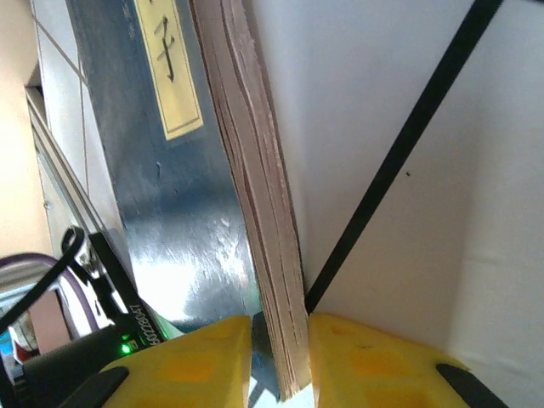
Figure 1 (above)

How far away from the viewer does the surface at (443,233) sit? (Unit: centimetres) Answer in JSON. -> {"result_cm": 6}
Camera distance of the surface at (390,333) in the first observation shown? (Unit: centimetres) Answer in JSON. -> {"result_cm": 8}
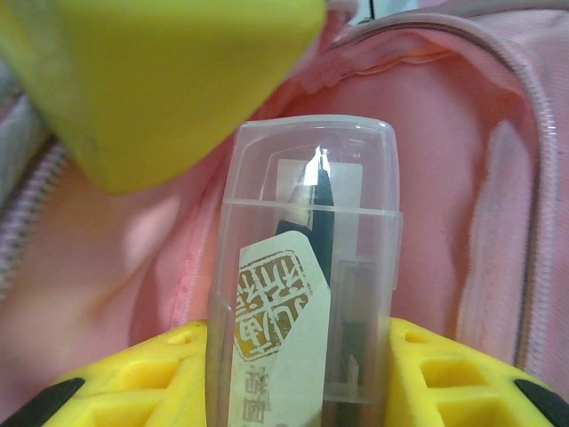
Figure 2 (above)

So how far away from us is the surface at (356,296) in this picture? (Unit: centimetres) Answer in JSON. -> {"result_cm": 8}
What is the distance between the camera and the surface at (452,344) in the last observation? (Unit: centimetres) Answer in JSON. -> {"result_cm": 7}
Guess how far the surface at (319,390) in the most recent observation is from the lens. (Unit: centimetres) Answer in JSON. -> {"result_cm": 8}
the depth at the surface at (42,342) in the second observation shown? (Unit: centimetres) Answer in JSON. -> {"result_cm": 10}
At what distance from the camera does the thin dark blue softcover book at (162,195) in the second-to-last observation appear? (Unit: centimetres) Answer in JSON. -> {"result_cm": 13}
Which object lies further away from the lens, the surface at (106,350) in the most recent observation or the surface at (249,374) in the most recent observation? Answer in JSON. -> {"result": "surface at (106,350) in the most recent observation"}
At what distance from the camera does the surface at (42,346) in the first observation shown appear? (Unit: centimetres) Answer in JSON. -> {"result_cm": 50}
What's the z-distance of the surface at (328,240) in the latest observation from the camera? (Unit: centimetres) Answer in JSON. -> {"result_cm": 8}
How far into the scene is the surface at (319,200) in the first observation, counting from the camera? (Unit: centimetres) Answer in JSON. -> {"result_cm": 8}
